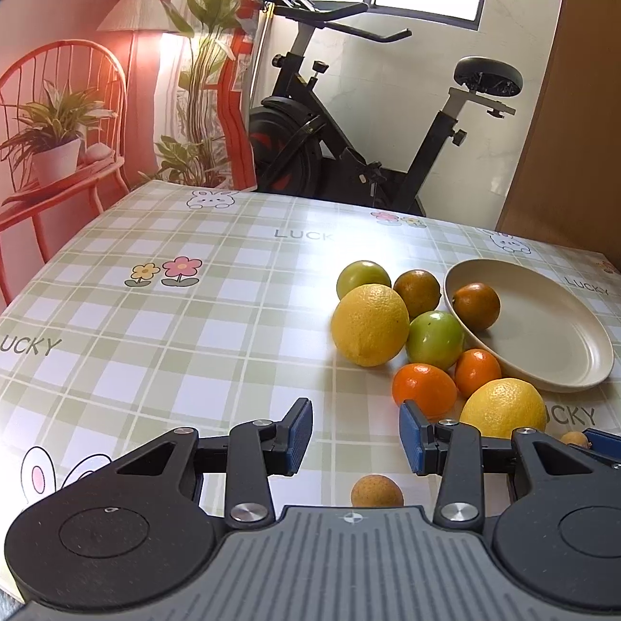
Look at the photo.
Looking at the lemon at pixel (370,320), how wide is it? Maybe 2.2 inches.
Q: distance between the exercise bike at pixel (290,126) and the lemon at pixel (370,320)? Roughly 43.2 inches.
